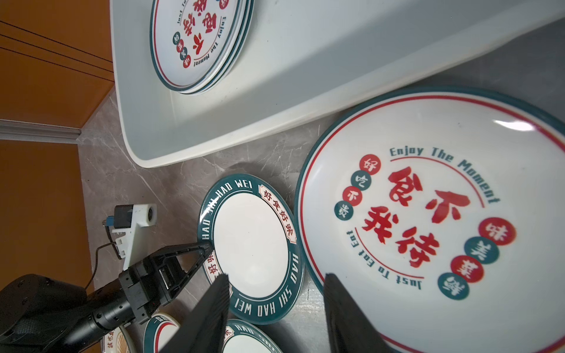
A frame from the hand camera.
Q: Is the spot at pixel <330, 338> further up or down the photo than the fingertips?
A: down
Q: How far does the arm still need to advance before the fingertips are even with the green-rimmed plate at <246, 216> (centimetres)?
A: ~15.7 centimetres
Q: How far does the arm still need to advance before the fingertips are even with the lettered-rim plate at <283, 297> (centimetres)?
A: ~8.5 centimetres
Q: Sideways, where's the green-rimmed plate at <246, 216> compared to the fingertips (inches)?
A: 1.5 inches left
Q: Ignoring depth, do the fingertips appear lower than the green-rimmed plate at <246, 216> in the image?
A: yes
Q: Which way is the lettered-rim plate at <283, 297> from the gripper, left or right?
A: right
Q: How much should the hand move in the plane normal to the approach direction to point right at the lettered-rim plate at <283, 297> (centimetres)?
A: 1.1 centimetres right, 14.3 centimetres down
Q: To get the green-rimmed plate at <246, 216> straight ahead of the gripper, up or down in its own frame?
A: down
